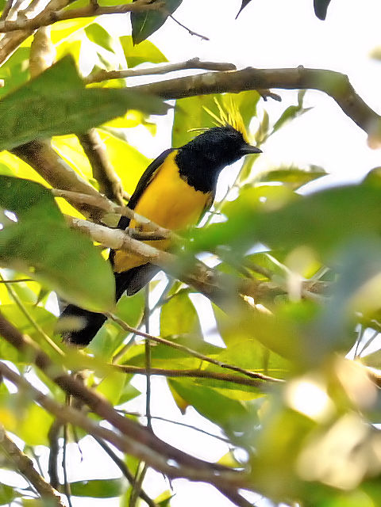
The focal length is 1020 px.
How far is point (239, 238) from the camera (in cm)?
41.4
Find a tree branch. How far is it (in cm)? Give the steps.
Location: (190, 272)
Endpoints: (67, 217), (324, 288)
Apparent size = √((324 - 67)² + (288 - 217)²) = 267 px
True size ≈ 16.8 cm
Depth = focal length · true size / apparent size = 1020 · 16.8 / 267 = 64.2 cm
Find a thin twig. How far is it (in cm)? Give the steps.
Location: (190, 351)
Endpoints: (105, 314), (282, 381)
Apparent size = √((282 - 105)² + (381 - 314)²) = 189 px
True size ≈ 12.8 cm
Depth = focal length · true size / apparent size = 1020 · 12.8 / 189 = 69.1 cm
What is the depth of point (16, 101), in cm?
55.4
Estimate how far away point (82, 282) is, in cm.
53.2
